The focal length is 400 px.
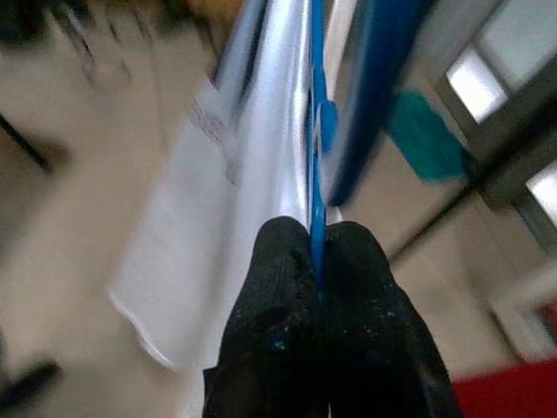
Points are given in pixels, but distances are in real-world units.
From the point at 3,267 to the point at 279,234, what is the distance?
0.95m

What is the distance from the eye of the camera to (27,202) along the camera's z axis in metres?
0.91

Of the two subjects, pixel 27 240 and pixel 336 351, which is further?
pixel 27 240

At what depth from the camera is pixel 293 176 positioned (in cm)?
12.9

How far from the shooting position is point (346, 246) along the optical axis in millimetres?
82

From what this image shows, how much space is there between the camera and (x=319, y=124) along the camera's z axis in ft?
0.32

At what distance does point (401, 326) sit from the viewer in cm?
6.1

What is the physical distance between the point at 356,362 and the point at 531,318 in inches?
48.56

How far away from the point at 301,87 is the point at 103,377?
0.85 metres

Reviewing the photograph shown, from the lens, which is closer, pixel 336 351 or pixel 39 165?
pixel 336 351

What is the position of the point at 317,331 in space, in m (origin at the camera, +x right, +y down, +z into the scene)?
(0.006, 0.019, 0.061)

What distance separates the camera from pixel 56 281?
0.85 m

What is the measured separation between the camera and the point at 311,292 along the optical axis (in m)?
0.07

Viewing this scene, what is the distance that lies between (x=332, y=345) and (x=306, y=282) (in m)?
0.01

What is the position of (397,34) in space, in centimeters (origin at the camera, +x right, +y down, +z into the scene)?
(2.1, -3.0, 6.8)

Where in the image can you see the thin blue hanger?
[315, 129]

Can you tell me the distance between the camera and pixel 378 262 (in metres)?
0.08
